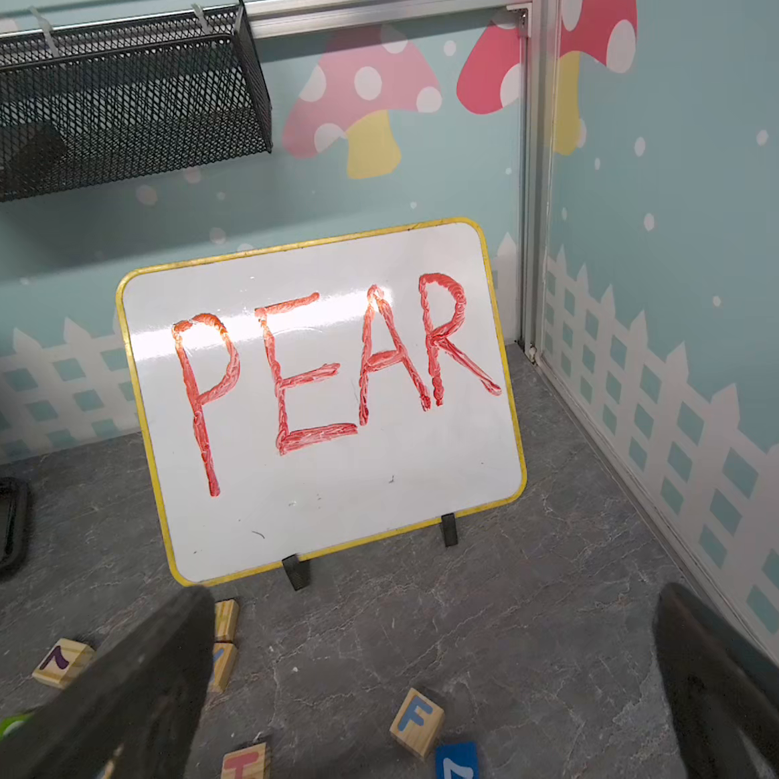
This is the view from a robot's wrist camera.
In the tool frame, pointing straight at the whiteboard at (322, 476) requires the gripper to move down.
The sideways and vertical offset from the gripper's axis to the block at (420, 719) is 0.012 metres to the left and 0.282 metres down.
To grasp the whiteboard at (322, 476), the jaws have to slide left.
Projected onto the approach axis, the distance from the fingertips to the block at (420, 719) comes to 0.128 metres.
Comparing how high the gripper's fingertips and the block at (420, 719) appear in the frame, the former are higher.
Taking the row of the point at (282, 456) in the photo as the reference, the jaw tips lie below it.
